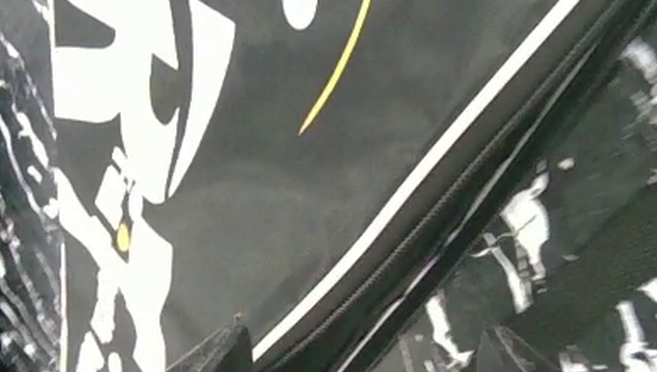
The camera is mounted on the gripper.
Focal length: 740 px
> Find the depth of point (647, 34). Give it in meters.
0.174 meters.
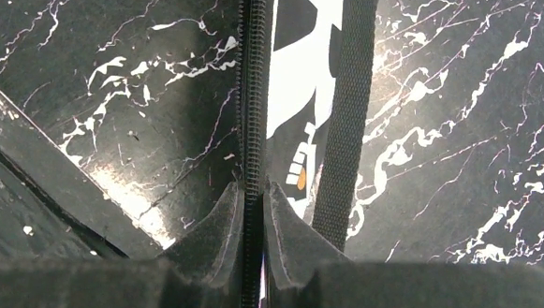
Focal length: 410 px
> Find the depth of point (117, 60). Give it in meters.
0.311 meters.
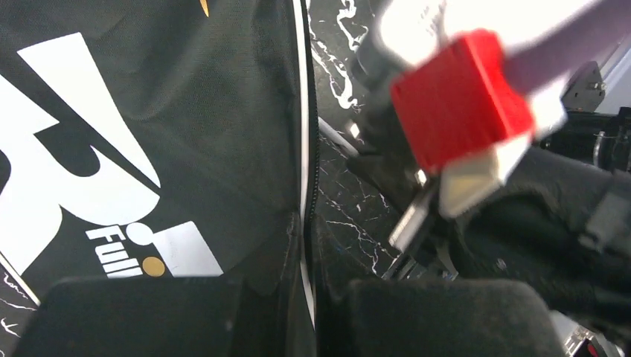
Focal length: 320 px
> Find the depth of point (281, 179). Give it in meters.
0.226 meters.
